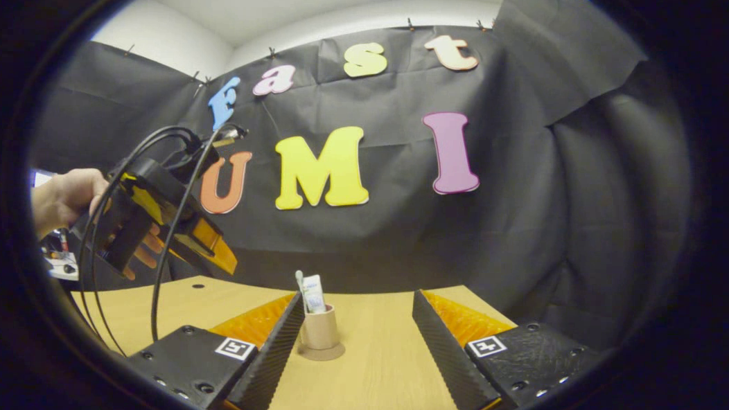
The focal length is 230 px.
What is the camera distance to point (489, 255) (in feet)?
2.00

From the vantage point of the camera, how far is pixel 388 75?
0.80 metres

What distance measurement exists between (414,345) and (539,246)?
1.788ft

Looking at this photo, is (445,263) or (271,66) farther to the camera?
(271,66)

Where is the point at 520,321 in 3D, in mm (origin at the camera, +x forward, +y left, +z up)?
(537, -567, -485)

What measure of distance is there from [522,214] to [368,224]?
511mm

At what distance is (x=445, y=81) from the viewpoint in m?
0.72

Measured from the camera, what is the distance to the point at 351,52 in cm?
85.7

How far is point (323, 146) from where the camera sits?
0.79m

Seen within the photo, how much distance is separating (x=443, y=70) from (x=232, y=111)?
1105mm

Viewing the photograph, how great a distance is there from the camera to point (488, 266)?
606 millimetres

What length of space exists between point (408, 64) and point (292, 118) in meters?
0.59

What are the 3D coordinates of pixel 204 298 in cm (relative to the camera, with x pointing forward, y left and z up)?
(55.5, 55.6, -38.1)

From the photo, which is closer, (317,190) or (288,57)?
(317,190)

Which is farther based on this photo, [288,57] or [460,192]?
[288,57]

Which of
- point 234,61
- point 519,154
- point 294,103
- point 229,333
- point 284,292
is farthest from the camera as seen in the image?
point 234,61

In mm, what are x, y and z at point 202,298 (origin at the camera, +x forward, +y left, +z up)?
(553, 561, -382)

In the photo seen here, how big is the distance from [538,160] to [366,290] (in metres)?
0.78

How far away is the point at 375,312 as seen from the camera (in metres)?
0.54

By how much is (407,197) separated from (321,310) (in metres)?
0.44

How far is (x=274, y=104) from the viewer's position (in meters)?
0.90

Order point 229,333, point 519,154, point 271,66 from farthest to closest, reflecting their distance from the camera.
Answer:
point 271,66, point 519,154, point 229,333

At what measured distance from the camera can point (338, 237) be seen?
0.71 m
